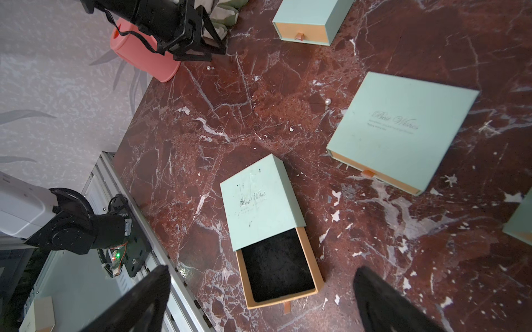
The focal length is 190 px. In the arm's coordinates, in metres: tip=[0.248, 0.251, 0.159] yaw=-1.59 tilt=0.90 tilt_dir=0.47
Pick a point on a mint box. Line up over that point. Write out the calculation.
Mint box: pixel (399, 125)
Where the gripper would land: (325, 249)
Gap right in the image ≈ 0.087 m
Gap up in the image ≈ 0.111 m
Image right, in the arm's axes = (cos(yaw), sin(yaw)) = (cos(-1.59), sin(-1.59)) = (-0.019, -1.000)
Image up, in the arm's axes = (-sin(yaw), cos(yaw)) = (1.000, -0.019)
Move = gap right * image right + gap up * image up = 0.087 * (-0.019, -1.000) + 0.111 * (1.000, -0.019) = (0.109, -0.089) m
Goal = tip + move = (0.248, 0.251) + (0.109, -0.089) = (0.357, 0.162) m
Length of the move = sqrt(0.109^2 + (-0.089)^2) = 0.141 m
Already lined up (within 0.02 m)? 0.141 >= 0.02, so no
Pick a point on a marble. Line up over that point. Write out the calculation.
Marble: pixel (246, 109)
Where the gripper would land: (325, 249)
Gap right in the image ≈ -0.114 m
Gap up in the image ≈ 0.207 m
Image right, in the arm's axes = (cos(yaw), sin(yaw)) = (cos(-1.59), sin(-1.59)) = (-0.019, -1.000)
Image up, in the arm's axes = (-sin(yaw), cos(yaw)) = (1.000, -0.019)
Move = gap right * image right + gap up * image up = -0.114 * (-0.019, -1.000) + 0.207 * (1.000, -0.019) = (0.209, 0.110) m
Goal = tip + move = (0.248, 0.251) + (0.209, 0.110) = (0.457, 0.361) m
Length of the move = sqrt(0.209^2 + 0.110^2) = 0.236 m
Already lined up (within 0.02 m)? 0.236 >= 0.02, so no
